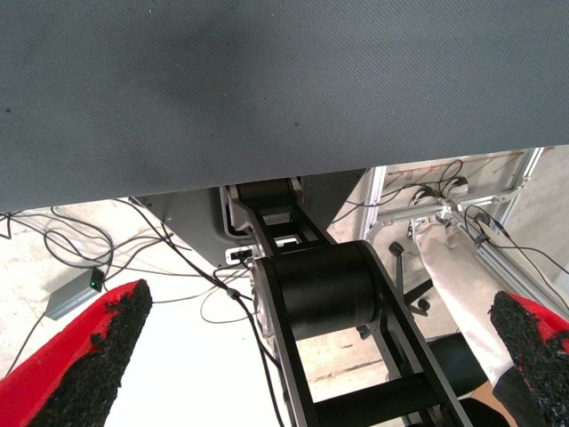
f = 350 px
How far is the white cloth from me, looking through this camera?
46.9 in
